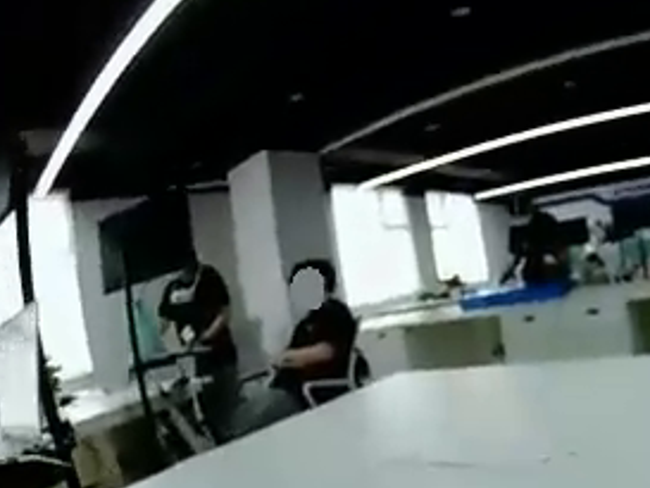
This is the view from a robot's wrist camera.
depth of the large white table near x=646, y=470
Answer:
Around 0.405 metres.
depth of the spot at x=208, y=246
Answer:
Around 4.784 metres.
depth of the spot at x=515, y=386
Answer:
Around 0.920 metres.
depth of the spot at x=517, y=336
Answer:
Around 2.686 metres.
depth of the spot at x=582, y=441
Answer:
Around 0.538 metres.
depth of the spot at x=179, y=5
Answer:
Around 2.211 metres.
